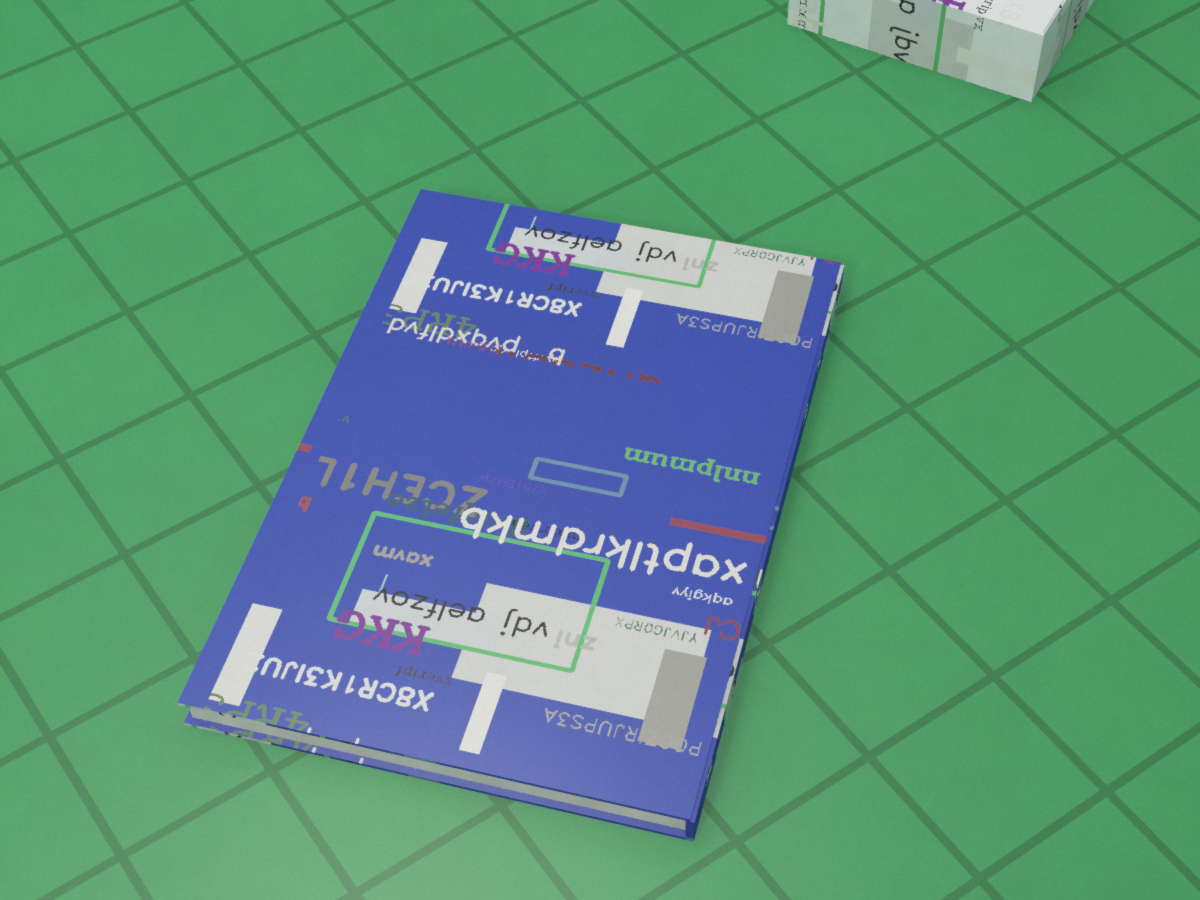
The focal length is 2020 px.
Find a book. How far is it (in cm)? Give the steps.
Location: (530, 514)
Edge pixels: (303, 437), (768, 561)
Size in pixels = √((768 - 303)² + (561 - 437)²) = 481 px
Physical size ≈ 12.9 cm
Depth = focal length · physical size / size in pixels = 2020 · 12.9 / 481 = 54.2 cm
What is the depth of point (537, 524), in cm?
52.1
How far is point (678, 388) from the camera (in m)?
0.550
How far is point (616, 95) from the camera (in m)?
0.644
